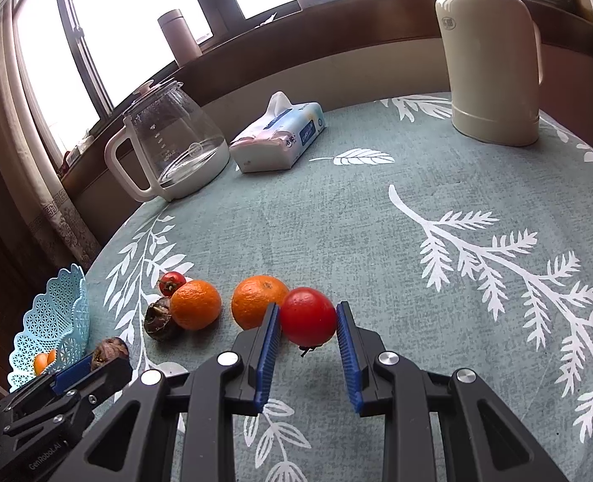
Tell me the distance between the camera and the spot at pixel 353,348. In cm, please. 8.2cm.
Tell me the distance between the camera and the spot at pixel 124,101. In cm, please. 63.7cm.
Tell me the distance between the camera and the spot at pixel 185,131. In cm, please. 36.6cm.
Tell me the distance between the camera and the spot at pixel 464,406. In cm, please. 4.8cm.
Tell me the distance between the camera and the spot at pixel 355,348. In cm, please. 8.2cm.
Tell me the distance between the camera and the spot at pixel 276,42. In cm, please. 40.8cm.
